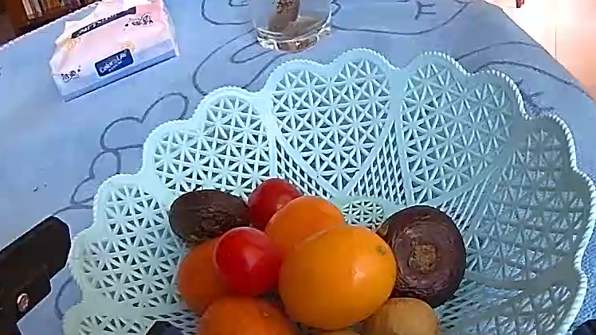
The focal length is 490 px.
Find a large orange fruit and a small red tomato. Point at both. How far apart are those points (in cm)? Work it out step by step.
Large orange fruit: at (340, 274), depth ~ 16.4 cm
Small red tomato: at (248, 260), depth ~ 17.3 cm
Gap in the image plane ~ 3.5 cm
Depth gap = 17.3 - 16.4 = 0.9 cm
Straight-line distance = sqrt(gap in the image plane**2 + depth gap**2) = sqrt(3.5**2 + 0.9**2) = 3.6 cm
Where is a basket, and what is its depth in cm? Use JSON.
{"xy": [367, 134], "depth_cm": 25.9}
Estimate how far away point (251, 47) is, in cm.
41.9
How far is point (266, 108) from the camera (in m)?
0.26
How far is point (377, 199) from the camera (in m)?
0.25
